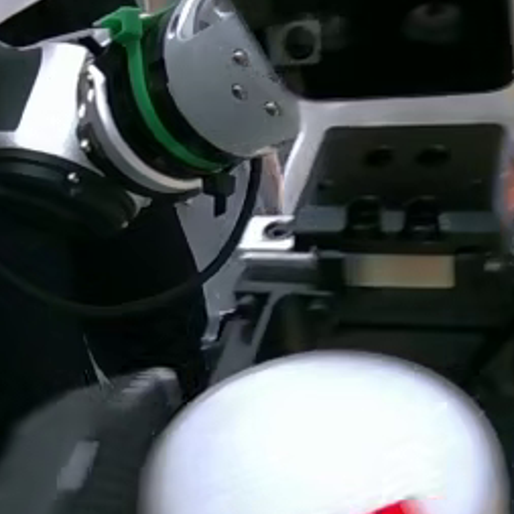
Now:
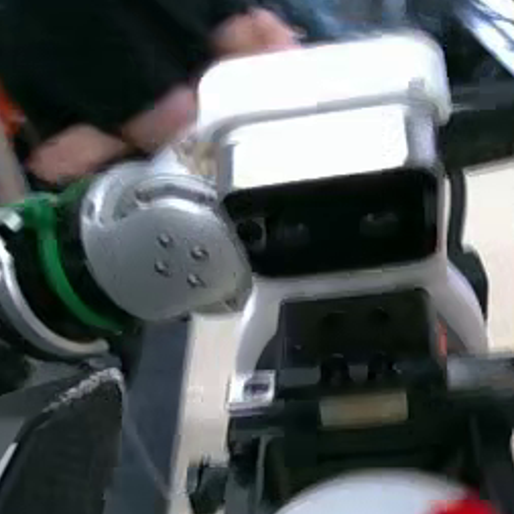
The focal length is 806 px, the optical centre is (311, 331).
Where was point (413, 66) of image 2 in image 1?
out of view
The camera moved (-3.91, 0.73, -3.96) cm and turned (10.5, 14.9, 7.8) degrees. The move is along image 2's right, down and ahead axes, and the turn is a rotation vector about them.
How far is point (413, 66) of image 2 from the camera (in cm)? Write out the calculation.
Match in image 1: out of view, so can't triangulate
Depth by eye ≈ 15.0 cm
